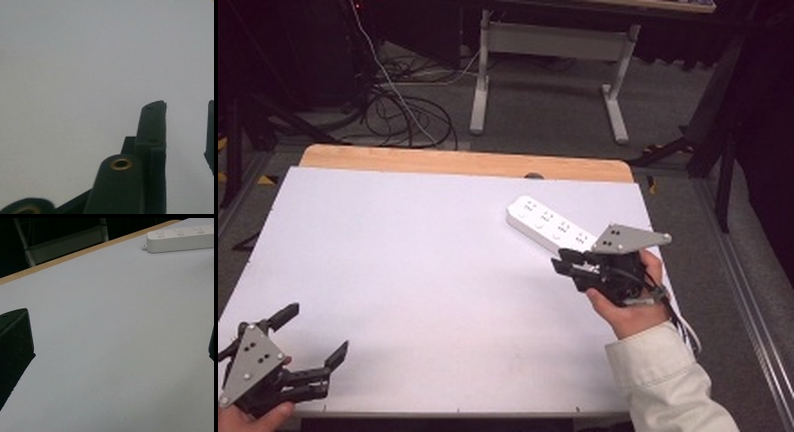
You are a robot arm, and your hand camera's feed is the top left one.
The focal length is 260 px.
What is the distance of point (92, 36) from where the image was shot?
397 mm

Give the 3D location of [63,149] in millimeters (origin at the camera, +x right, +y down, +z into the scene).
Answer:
(-42, 43, 276)

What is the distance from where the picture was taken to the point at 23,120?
0.31m

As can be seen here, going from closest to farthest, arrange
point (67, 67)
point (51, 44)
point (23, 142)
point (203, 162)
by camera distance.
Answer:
point (203, 162) → point (23, 142) → point (67, 67) → point (51, 44)

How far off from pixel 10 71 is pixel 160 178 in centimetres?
32.3

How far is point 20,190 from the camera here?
25.4cm

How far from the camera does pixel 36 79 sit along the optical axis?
348mm

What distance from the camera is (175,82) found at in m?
0.32

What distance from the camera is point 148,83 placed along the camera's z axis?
323mm

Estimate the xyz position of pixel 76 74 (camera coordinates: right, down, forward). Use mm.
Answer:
(-37, -42, 346)

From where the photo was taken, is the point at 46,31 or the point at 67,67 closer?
the point at 67,67

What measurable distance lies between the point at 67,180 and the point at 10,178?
5.3 cm

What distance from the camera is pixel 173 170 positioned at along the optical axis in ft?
0.81

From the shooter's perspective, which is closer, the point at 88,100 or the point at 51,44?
the point at 88,100

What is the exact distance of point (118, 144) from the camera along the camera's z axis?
272 mm

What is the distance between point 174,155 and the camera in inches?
10.07

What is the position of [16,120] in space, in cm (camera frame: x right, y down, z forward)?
(-9.7, 1.5, 30.7)

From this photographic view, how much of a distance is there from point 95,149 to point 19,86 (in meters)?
0.14

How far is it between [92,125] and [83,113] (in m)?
0.02

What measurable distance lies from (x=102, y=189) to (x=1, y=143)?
0.821ft

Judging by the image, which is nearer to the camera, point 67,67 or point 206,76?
point 206,76

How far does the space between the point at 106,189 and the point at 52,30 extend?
0.39 m

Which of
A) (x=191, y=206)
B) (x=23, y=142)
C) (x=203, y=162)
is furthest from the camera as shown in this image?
(x=23, y=142)
